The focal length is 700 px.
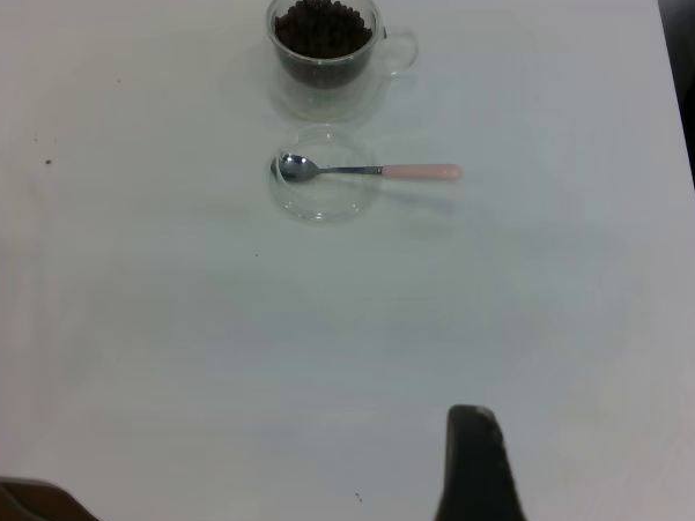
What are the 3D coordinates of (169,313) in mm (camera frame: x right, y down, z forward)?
(-125, 37, 495)

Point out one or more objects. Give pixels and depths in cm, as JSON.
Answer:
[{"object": "coffee cup", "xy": [325, 43], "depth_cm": 53.1}]

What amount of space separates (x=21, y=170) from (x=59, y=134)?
4.2 centimetres

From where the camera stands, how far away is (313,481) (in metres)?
0.44

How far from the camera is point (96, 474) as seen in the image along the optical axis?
44.2 cm

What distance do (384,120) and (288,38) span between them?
104mm

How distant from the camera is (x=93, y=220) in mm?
530

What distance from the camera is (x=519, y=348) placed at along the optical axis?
49.0 centimetres

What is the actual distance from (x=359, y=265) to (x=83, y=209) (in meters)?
0.21

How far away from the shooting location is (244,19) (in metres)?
0.63

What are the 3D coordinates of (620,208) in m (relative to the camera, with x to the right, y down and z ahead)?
(0.211, -0.040, 0.548)

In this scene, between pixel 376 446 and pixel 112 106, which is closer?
pixel 376 446

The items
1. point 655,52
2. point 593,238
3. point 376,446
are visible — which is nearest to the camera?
point 376,446

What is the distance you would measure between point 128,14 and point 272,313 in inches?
12.65

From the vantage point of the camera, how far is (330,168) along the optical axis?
0.56m

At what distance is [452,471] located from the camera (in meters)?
0.10

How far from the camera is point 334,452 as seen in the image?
1.484 feet

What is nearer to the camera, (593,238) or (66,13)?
(593,238)
